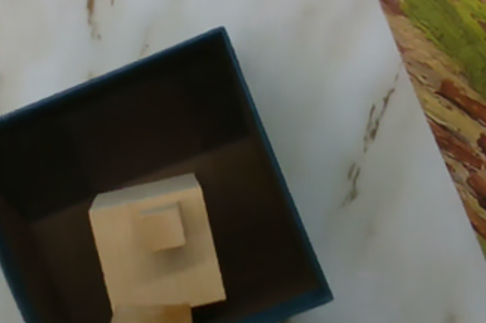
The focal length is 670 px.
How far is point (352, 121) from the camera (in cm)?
39.6
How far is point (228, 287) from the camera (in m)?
0.40
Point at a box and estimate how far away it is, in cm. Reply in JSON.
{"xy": [153, 123], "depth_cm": 39.5}
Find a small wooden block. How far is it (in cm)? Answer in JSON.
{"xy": [160, 229], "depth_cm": 32.1}
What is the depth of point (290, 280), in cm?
39.6
